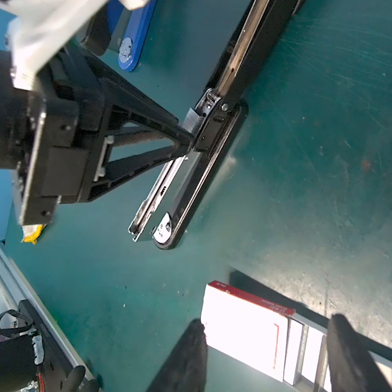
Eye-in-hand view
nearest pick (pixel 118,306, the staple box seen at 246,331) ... the staple box seen at 246,331
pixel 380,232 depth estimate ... 15.7 centimeters
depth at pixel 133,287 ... 34.7 centimeters
